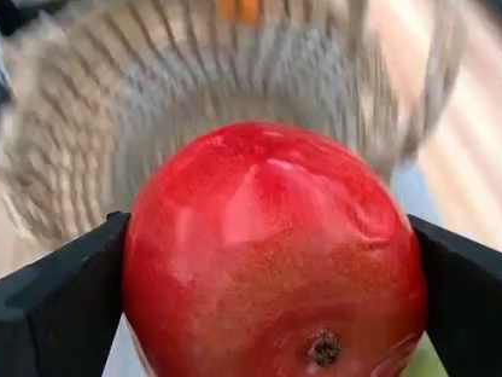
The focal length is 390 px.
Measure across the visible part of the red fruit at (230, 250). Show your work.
Real size ≈ 6.6 cm
Endpoints: (124, 250), (419, 250)
Apparent size = 419 - 124 = 295 px
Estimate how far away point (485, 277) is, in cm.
7.2
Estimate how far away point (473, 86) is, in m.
0.481
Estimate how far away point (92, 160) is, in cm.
44.0
